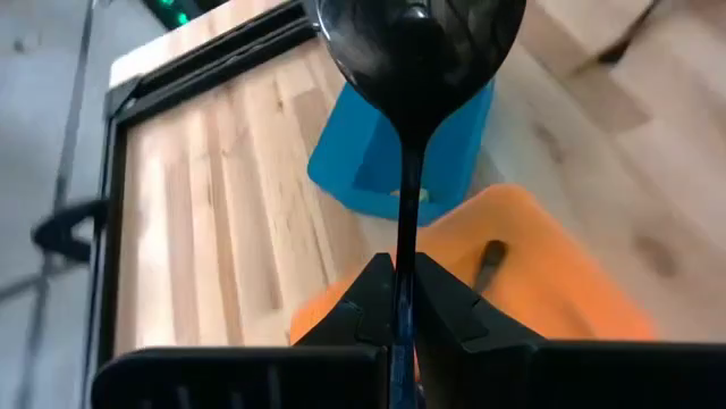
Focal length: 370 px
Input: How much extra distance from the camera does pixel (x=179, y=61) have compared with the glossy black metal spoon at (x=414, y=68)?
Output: approx. 43.6 cm
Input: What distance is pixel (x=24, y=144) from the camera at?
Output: approx. 228.6 cm
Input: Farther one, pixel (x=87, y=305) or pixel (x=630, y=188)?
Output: pixel (x=87, y=305)
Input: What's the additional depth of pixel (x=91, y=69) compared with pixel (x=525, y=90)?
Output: approx. 209.7 cm
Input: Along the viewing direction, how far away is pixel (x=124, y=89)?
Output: approx. 53.0 cm
